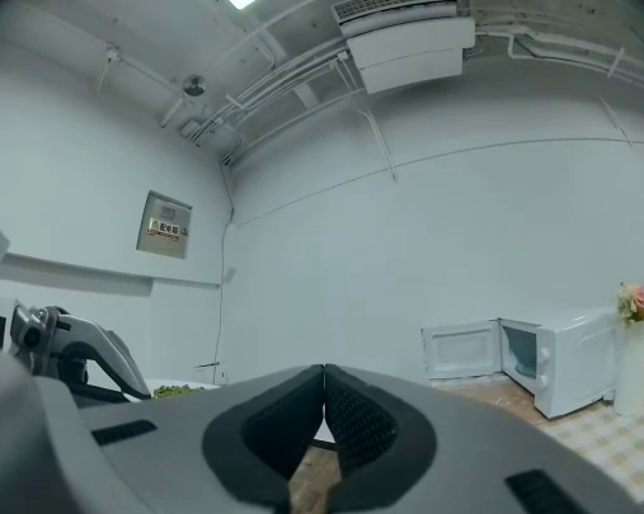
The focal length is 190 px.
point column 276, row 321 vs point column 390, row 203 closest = point column 390, row 203
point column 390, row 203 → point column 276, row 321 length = 1.3 m
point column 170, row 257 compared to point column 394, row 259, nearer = point column 394, row 259
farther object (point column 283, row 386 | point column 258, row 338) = point column 258, row 338
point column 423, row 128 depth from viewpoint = 1.3 m
